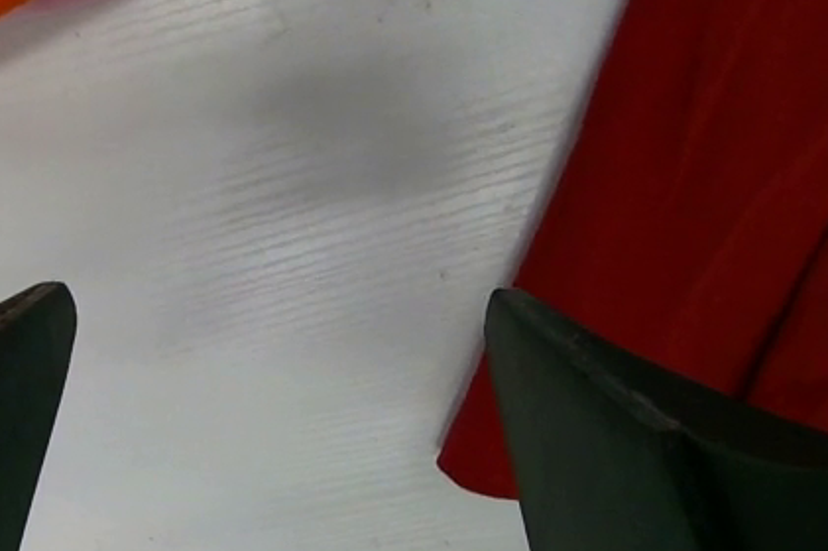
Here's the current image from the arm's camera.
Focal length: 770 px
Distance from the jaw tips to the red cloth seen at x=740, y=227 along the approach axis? about 5.3 centimeters
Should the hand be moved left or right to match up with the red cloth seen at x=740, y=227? right
